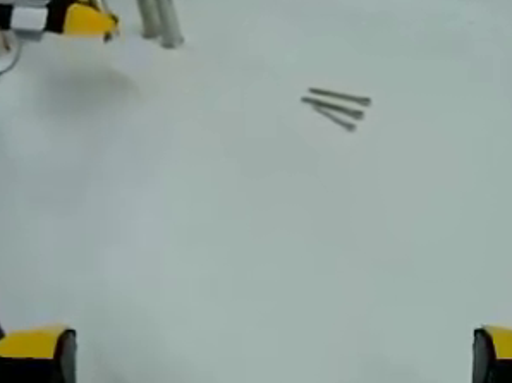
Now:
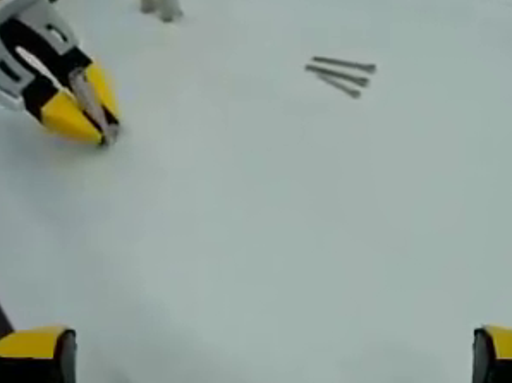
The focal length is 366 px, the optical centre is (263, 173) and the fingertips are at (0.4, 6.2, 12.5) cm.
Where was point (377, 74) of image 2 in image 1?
[371, 107]
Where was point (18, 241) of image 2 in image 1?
[14, 254]
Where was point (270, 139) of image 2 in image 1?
[266, 170]
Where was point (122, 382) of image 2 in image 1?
out of view
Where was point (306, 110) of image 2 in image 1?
[301, 141]
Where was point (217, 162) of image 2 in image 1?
[213, 190]
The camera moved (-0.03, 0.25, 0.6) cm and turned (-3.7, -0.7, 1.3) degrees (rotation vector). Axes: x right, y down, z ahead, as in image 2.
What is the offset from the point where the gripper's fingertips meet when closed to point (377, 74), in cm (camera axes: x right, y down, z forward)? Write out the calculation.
Same point in image 1: (371, 107)
Lens distortion: small
With the camera's turn undone = (371, 107) rotated by (3.7, 0.7, -1.3) degrees = (376, 79)
Parallax in y = 79 − 74 = 5 px, too small to triangulate
Depth ≈ 27.5 cm
Right of the camera ≈ 9.1 cm
Down from the camera ≈ -7.9 cm
From the fingertips = (right, down, depth) − fingertips = (9.1, -7.9, 27.5) − (0.4, 6.2, 12.5) = (8.7, -14.1, 15.0) cm
Between the fingers? no
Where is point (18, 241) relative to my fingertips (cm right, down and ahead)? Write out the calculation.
Same point in image 1: (14, 254)
Lens distortion: too large to triangulate
Depth ≈ 20.9 cm
Right of the camera ≈ -17.0 cm
Down from the camera ≈ 4.7 cm
From the fingertips = (right, down, depth) − fingertips = (-17.0, 4.7, 20.9) − (0.4, 6.2, 12.5) = (-17.4, -1.5, 8.4) cm
Between the fingers? no
